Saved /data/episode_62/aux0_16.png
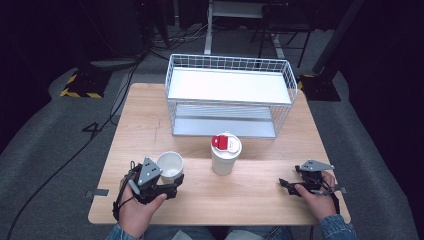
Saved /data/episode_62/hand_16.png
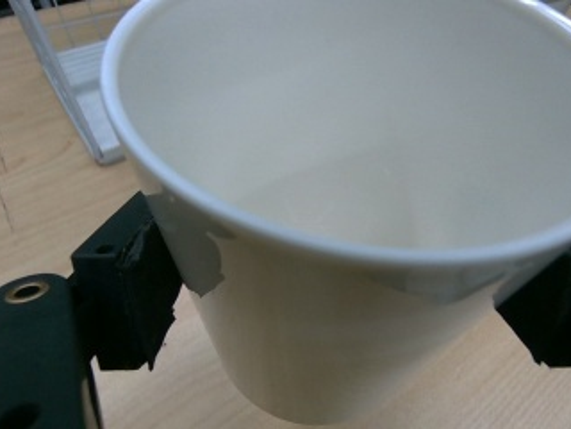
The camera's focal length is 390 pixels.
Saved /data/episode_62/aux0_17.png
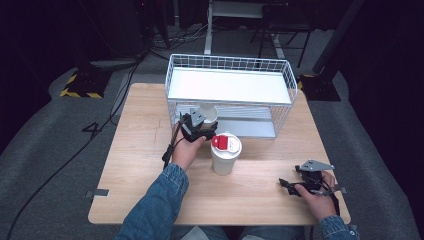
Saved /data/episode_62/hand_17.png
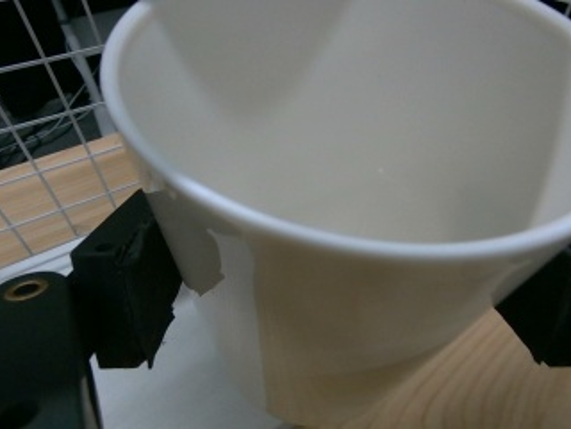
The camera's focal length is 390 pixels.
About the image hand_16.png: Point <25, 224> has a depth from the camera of 25 centimeters.
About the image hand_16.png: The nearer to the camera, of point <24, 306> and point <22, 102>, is point <24, 306>.
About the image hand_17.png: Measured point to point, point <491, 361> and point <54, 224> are 26 centimeters apart.
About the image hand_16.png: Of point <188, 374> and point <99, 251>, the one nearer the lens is point <99, 251>.
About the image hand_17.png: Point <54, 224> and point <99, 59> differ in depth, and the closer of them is point <54, 224>.
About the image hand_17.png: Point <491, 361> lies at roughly 18 centimeters from the camera.
